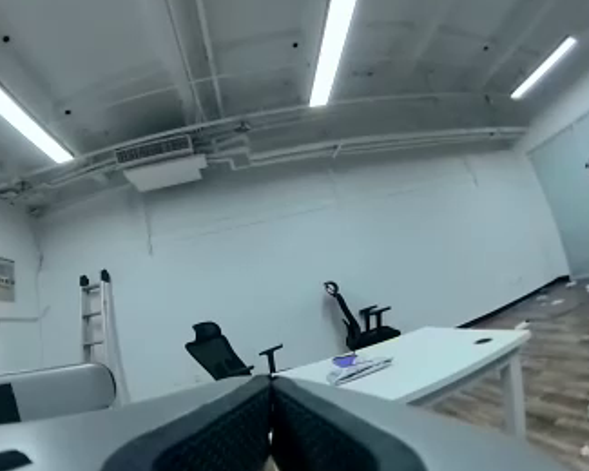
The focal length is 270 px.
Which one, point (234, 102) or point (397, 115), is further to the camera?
point (397, 115)

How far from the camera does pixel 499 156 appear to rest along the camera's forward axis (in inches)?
167.75

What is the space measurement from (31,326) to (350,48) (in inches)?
210.62

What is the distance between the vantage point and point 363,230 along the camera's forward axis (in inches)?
140.84

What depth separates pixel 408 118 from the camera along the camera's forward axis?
3931mm

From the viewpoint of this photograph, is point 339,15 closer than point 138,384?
Yes

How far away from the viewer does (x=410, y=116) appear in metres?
3.94

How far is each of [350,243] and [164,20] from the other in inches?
122.01

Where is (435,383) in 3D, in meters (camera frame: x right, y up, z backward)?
(0.363, -0.368, -0.607)

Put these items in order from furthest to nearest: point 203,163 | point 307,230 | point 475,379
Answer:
1. point 307,230
2. point 203,163
3. point 475,379

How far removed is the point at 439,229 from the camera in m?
3.71

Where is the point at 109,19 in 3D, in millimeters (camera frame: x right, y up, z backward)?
(-1467, 1806, -1630)

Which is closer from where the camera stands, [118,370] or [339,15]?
[339,15]

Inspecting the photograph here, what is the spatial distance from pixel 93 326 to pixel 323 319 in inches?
112.60

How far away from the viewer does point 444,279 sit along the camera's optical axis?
11.522 feet

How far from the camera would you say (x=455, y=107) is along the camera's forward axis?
412.9cm

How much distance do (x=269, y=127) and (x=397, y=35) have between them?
1.99 meters

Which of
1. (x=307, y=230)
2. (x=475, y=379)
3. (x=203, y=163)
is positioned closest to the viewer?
(x=475, y=379)

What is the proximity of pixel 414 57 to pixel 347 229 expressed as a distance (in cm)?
242.0

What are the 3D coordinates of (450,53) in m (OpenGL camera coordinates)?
(2.263, 2.608, -3.305)

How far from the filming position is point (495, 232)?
3.81 metres

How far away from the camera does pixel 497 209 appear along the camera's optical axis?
12.901 feet

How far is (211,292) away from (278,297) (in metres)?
0.81
